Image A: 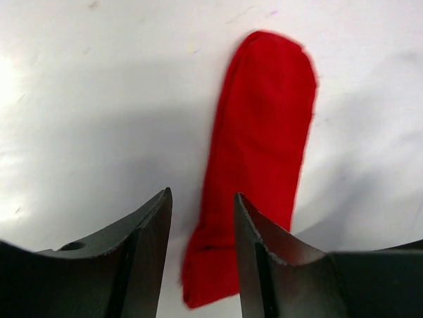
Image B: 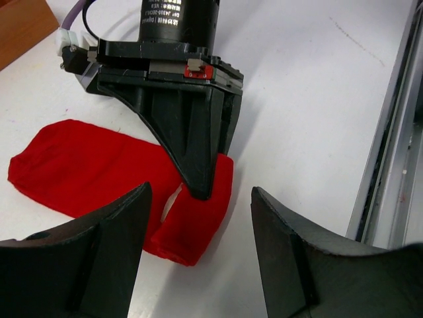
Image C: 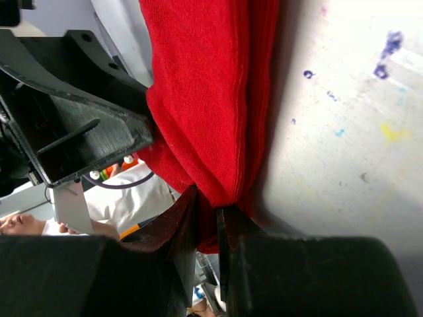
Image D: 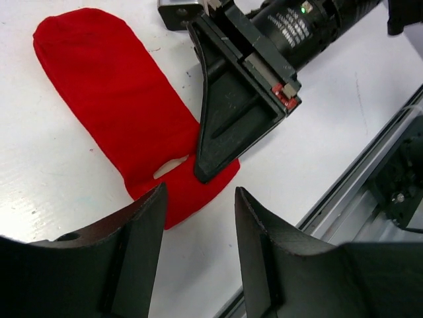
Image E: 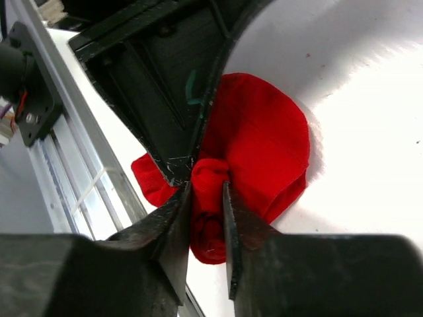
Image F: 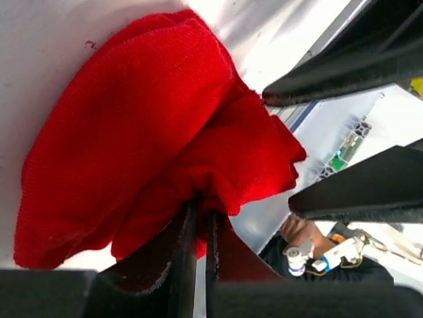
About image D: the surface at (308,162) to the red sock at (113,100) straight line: 20.8 centimeters
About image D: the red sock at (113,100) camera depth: 20.7 centimeters
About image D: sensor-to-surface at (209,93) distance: 20.0 centimeters
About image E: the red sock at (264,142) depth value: 14.5 centimeters
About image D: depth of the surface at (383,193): 30.2 centimeters
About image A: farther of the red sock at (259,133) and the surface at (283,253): the red sock at (259,133)
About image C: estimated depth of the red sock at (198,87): 8.7 centimeters
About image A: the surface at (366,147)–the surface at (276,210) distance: 13.5 centimeters
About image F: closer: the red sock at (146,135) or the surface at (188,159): the red sock at (146,135)
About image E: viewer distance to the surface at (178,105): 12.9 centimeters
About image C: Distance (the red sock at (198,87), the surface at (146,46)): 15.6 centimeters
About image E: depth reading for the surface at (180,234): 9.9 centimeters
